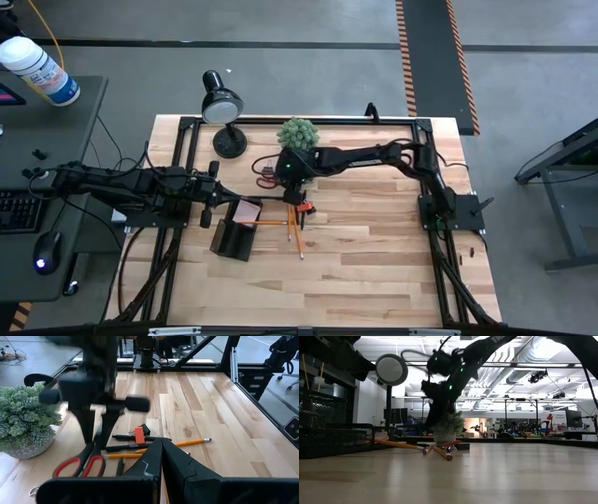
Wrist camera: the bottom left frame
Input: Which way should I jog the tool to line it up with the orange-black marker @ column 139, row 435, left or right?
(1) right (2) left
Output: (2)
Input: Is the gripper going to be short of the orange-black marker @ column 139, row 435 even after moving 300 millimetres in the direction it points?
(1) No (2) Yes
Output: (1)
